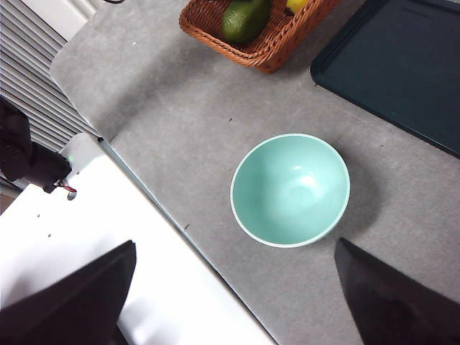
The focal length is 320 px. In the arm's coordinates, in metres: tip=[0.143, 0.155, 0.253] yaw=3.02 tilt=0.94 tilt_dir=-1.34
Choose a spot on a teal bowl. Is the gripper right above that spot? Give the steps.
Teal bowl: at (290, 189)
Going straight down, the gripper lands at: (337, 308)
Gap right in the picture ≈ -0.032 m
Gap up in the picture ≈ 0.125 m
Picture right, in the arm's axes = (cos(yaw), sin(yaw)) = (cos(3.02), sin(3.02)) = (-0.993, 0.121)
Picture up, in the arm's axes = (-sin(yaw), cos(yaw)) = (-0.121, -0.993)
Move = gap right · picture right + gap up · picture up = -0.032 · (-0.993, 0.121) + 0.125 · (-0.121, -0.993) = (0.017, -0.128) m
Goal = tip + move = (0.143, 0.155) + (0.017, -0.128) = (0.160, 0.027) m
Length of the move = √(0.017² + (-0.128)²) = 0.129 m
Lined up (within 0.02 m)? 0.129 ≥ 0.02, so no
